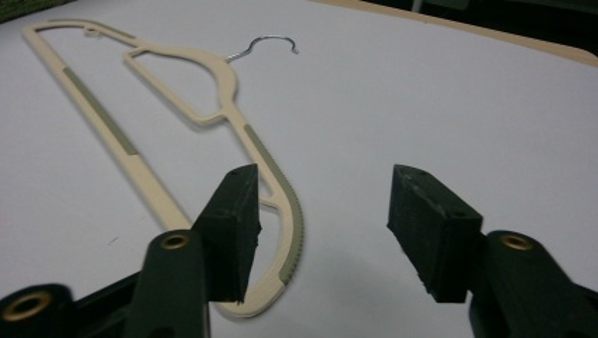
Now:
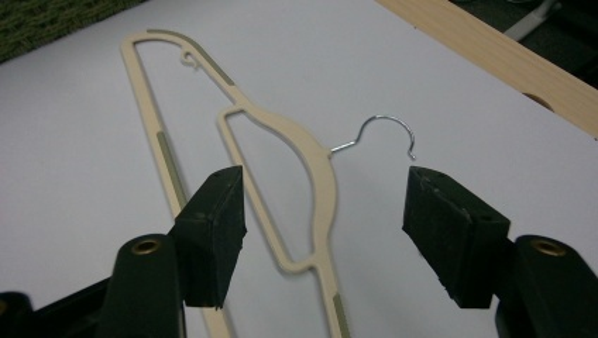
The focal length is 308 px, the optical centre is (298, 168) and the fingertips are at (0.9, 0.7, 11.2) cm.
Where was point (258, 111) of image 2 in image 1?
[160, 48]
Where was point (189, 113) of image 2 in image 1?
[96, 59]
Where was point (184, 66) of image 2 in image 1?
[88, 38]
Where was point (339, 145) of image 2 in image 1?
[233, 54]
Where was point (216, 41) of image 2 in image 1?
[116, 20]
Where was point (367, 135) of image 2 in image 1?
[257, 49]
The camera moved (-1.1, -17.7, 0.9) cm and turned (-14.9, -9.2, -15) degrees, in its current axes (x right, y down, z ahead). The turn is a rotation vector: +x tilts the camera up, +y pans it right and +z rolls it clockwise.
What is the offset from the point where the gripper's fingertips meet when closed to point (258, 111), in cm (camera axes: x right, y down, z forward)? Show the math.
Same point in image 1: (160, 48)
Lens distortion: small
Without the rotation = (160, 48) rotated by (14.9, 9.2, 15) degrees = (248, -78)
Parallax in y = -78 - 111 = -189 px
Pixels from centre = -78 - 168 = -246 px
Depth = (focal length * move down - pixels from centre * move ahead) / parallax = (308 * (-17.7) - (-246) * 0.9) / (-189) = (-5451.6 - (-221.4)) / (-189) = -5230.2 / (-189) = 27.7 cm
Right of the camera = (x - centre x) * depth / focal length = (258 - 298) * 27.7 / 308 = -3.6 cm
Down from the camera = (y - centre y) * depth / focal length = (111 - 168) * 27.7 / 308 = -5.1 cm
From the fingertips = (right, down, depth) - fingertips = (-3.6, -5.1, 27.7) - (0.9, 0.7, 11.2) = (-4.5, -5.8, 16.5) cm
If I closed now, would that point be between the fingertips? no
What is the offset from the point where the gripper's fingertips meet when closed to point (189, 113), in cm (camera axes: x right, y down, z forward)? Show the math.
Same point in image 1: (96, 59)
Lens distortion: small
Without the rotation = (96, 59) rotated by (14.9, 9.2, 15) degrees = (182, -76)
Parallax in y = -76 - 113 = -189 px
Pixels from centre = -76 - 168 = -244 px
Depth = (focal length * move down - pixels from centre * move ahead) / parallax = (308 * (-17.7) - (-244) * 0.9) / (-189) = (-5451.6 - (-219.6)) / (-189) = -5232 / (-189) = 27.7 cm
Right of the camera = (x - centre x) * depth / focal length = (189 - 298) * 27.7 / 308 = -9.8 cm
Down from the camera = (y - centre y) * depth / focal length = (113 - 168) * 27.7 / 308 = -4.9 cm
From the fingertips = (right, down, depth) - fingertips = (-9.8, -4.9, 27.7) - (0.9, 0.7, 11.2) = (-10.7, -5.6, 16.5) cm
If I closed now, would that point be between the fingertips? no
